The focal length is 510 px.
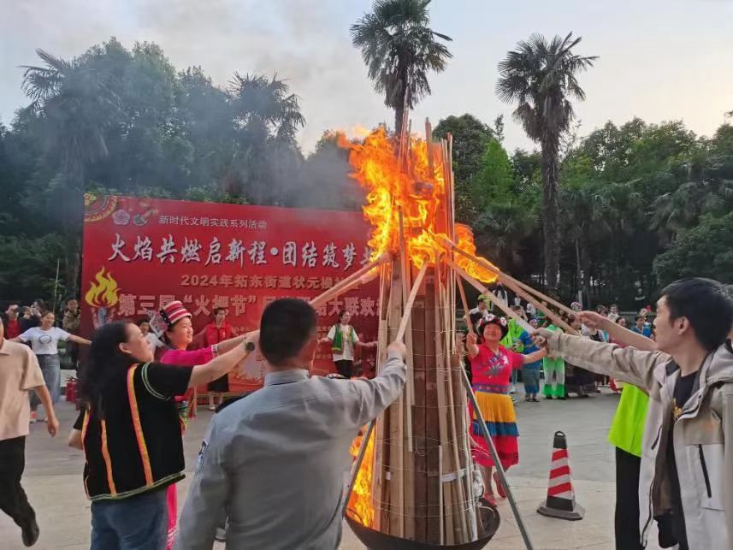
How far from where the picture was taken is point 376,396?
1.72 meters

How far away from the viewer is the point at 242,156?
21.8 metres

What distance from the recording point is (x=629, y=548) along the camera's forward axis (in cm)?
295

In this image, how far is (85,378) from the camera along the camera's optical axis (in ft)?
7.08

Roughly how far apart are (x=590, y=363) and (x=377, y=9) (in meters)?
18.0

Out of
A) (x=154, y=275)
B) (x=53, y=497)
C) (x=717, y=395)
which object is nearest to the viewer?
(x=717, y=395)

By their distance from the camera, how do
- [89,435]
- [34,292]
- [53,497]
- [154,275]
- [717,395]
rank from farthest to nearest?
[34,292] > [154,275] > [53,497] > [89,435] > [717,395]

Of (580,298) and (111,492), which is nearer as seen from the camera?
(111,492)

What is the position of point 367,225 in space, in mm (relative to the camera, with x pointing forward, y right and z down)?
(9125, 15, -885)

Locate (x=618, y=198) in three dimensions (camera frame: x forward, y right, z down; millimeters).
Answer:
(24865, 12276, -3703)

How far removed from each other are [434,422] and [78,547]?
8.44ft

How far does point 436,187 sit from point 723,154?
26.0 metres

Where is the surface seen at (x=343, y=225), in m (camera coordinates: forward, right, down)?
(9.00, -0.41, -0.87)

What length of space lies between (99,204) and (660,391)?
780cm

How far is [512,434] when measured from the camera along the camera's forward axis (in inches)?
165

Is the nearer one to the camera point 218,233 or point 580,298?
point 218,233

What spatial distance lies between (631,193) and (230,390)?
22.8m

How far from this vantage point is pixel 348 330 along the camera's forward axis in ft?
28.1

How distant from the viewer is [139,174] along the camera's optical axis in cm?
2265

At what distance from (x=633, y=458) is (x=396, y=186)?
2.08 m

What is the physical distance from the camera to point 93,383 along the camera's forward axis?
213cm

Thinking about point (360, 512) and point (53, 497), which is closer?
point (360, 512)

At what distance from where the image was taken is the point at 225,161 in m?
23.3
